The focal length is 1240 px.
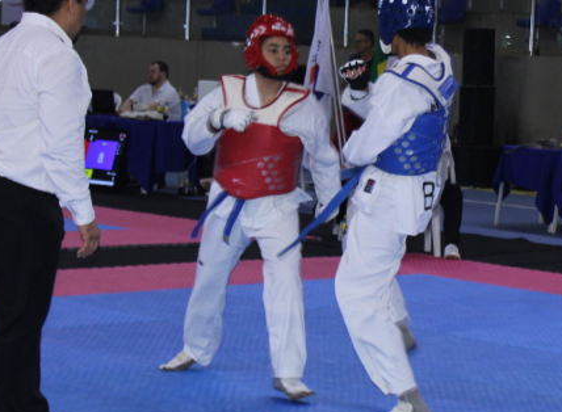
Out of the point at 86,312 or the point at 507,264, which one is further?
the point at 507,264

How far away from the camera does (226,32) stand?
1949cm

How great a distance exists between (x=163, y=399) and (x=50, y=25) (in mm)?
1935

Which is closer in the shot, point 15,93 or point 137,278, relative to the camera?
point 15,93

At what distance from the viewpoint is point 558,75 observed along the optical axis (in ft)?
52.7

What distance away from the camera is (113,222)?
1239 centimetres

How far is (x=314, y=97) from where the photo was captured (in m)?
6.16

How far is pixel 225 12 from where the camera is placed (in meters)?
19.5

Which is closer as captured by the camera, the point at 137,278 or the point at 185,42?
the point at 137,278

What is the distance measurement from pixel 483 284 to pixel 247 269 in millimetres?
1866

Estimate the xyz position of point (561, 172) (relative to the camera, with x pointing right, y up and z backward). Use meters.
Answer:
(2.79, 0.33, -12.32)

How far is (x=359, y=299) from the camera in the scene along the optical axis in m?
5.37

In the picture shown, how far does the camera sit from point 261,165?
5.97 meters

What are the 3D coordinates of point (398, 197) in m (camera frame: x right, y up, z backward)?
(0.51, 0.04, -5.40)

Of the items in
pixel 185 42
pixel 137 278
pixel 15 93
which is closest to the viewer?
pixel 15 93

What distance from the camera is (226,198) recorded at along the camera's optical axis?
19.9 feet

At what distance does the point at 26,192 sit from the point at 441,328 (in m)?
3.70

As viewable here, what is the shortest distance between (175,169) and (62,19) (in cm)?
968

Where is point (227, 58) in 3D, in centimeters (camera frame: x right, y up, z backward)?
(-82, 229, -1931)

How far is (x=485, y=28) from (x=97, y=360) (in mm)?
10597

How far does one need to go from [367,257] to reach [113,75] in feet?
52.9

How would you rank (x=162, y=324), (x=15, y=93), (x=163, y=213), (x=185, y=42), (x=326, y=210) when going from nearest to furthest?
(x=15, y=93)
(x=326, y=210)
(x=162, y=324)
(x=163, y=213)
(x=185, y=42)

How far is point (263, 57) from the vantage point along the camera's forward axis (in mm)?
5954
